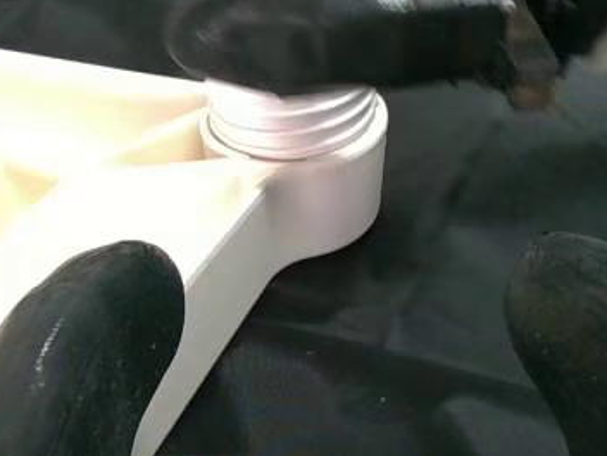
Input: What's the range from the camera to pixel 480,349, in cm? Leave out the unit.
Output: 18.6
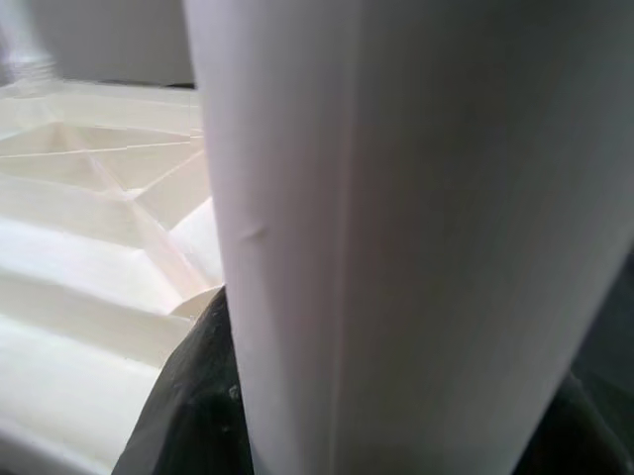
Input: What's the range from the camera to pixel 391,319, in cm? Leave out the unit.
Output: 5.1
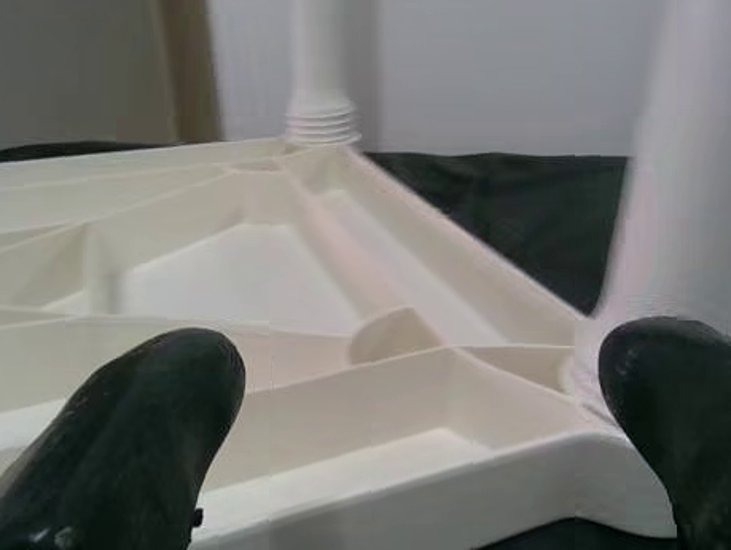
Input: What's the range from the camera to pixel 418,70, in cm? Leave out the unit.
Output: 52.3
